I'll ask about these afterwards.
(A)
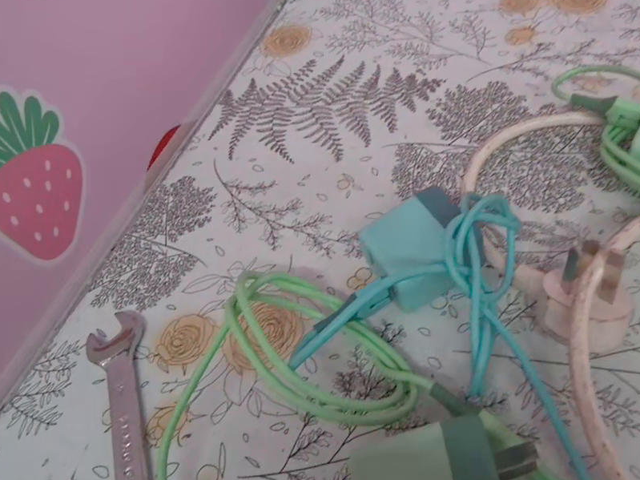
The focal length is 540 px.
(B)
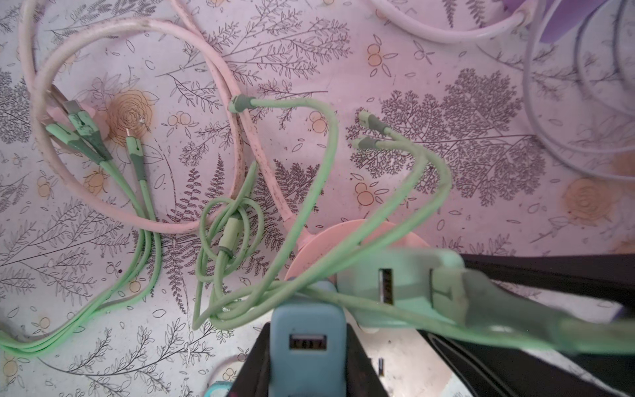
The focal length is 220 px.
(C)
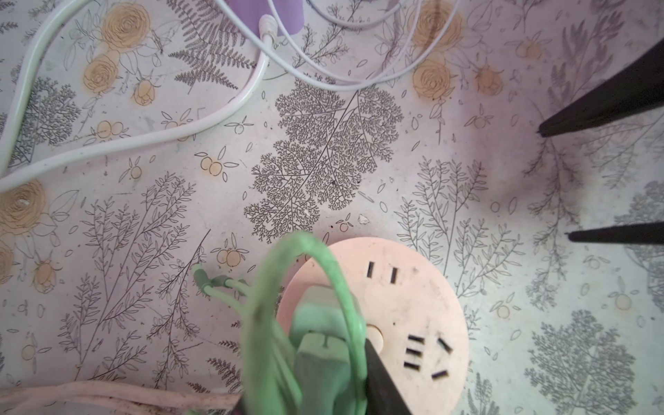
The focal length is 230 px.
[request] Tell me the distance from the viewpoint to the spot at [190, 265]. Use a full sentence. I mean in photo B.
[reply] The distance from the camera to the spot at [190, 265] is 16.4 cm.
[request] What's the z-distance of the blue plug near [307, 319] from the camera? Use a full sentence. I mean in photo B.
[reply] The picture puts the blue plug near [307, 319] at a depth of 7.7 cm.
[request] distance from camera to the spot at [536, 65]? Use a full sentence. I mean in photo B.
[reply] The distance between the lens and the spot at [536, 65] is 15.1 cm.
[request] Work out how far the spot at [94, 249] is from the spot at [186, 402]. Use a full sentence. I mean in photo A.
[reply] distance from the spot at [94, 249] to the spot at [186, 402] is roughly 17.4 cm
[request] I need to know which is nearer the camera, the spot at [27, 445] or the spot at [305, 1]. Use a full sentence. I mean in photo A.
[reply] Depth-wise, of the spot at [27, 445] and the spot at [305, 1], the nearer is the spot at [27, 445].
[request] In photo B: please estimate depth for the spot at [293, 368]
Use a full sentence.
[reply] Measured from the camera, the spot at [293, 368] is 7.5 cm away.
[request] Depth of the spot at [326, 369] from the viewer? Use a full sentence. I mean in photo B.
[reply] The picture puts the spot at [326, 369] at a depth of 7.5 cm.
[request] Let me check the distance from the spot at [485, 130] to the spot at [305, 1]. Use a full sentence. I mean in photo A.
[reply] The spot at [485, 130] and the spot at [305, 1] are 21.7 cm apart.
